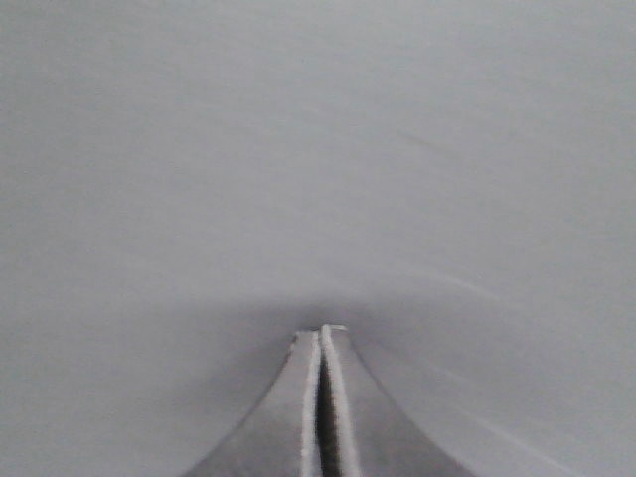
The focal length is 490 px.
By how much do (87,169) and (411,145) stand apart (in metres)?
0.077

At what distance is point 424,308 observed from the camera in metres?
0.112

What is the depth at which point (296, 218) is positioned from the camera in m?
0.113

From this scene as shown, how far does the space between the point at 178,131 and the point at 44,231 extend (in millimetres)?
40

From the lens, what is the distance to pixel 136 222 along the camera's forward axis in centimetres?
11.6

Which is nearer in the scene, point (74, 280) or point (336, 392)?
point (336, 392)

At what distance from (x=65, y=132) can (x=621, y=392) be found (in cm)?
14.0

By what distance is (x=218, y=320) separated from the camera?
0.371 feet

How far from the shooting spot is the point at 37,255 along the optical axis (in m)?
0.118

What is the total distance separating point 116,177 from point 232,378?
54 millimetres

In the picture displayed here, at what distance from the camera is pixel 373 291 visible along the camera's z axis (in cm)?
11.3

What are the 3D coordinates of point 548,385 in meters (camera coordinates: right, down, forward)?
(0.052, 0.035, 0.110)

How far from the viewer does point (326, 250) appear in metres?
0.113

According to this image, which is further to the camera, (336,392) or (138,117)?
(138,117)

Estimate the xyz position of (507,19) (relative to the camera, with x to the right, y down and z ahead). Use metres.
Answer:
(0.043, -0.047, 0.111)

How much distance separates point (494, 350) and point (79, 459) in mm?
99

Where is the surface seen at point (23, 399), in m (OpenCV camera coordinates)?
(-0.069, 0.041, 0.116)

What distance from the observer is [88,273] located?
117 millimetres

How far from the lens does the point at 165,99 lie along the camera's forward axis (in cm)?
11.6

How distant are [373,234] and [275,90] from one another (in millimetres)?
40
